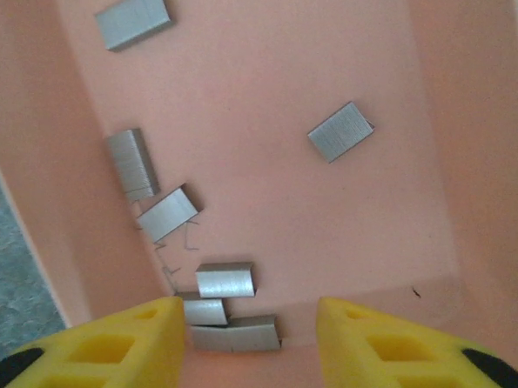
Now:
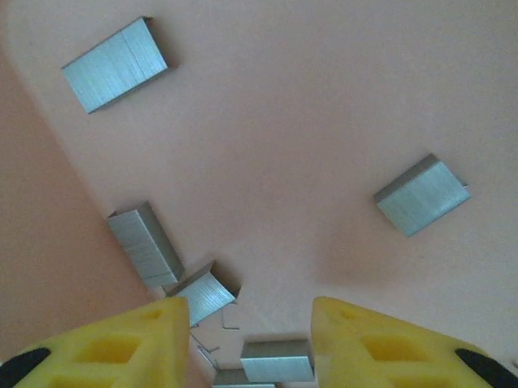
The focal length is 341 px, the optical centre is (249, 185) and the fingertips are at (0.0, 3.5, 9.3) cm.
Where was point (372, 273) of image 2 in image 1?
[305, 198]
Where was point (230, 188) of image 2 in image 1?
[203, 120]
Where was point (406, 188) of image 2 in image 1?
[329, 123]
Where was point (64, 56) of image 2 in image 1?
[97, 6]
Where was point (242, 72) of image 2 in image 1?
[222, 30]
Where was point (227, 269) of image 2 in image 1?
[194, 190]
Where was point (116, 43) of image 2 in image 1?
[136, 0]
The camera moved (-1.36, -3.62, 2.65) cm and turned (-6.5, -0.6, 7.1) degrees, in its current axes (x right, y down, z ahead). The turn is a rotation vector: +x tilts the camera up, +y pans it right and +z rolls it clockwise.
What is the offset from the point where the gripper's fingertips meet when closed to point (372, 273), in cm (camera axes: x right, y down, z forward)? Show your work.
Match in image 1: (305, 198)
Lens distortion: small
Without the rotation = (305, 198) rotated by (6.5, 0.6, -7.1) degrees = (308, 152)
Parallax in y = 152 - 273 = -121 px
Pixels from centre = 152 - 185 = -33 px
Depth = (focal length * move down - pixels from centre * move ahead) / parallax = (341 * (-3.62) - (-33) * 2.65) / (-121) = (-1234.42 - (-87.45)) / (-121) = -1146.97 / (-121) = 9.5 cm
Right of the camera = (x - centre x) * depth / focal length = (372 - 249) * 9.5 / 341 = 3.4 cm
Down from the camera = (y - centre y) * depth / focal length = (273 - 185) * 9.5 / 341 = 2.5 cm
Offset = (right, down, depth) - fingertips = (3.4, 2.5, 9.5) - (0.0, 3.5, 9.3) = (3.4, -1.0, 0.2) cm
Between the fingers? maybe
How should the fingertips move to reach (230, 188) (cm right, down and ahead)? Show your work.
Match in image 1: (203, 120)
Lens distortion: small
Without the rotation = (203, 120) rotated by (6.5, 0.6, -7.1) degrees = (195, 85)
Parallax in y = 85 - 188 = -103 px
Pixels from centre = 85 - 185 = -100 px
Depth = (focal length * move down - pixels from centre * move ahead) / parallax = (341 * (-3.62) - (-100) * 2.65) / (-103) = (-1234.42 - (-265)) / (-103) = -969.42 / (-103) = 9.4 cm
Right of the camera = (x - centre x) * depth / focal length = (230 - 249) * 9.4 / 341 = -0.5 cm
Down from the camera = (y - centre y) * depth / focal length = (188 - 185) * 9.4 / 341 = 0.1 cm
Offset = (right, down, depth) - fingertips = (-0.5, 0.1, 9.4) - (0.0, 3.5, 9.3) = (-0.5, -3.4, 0.1) cm
Between the fingers? no
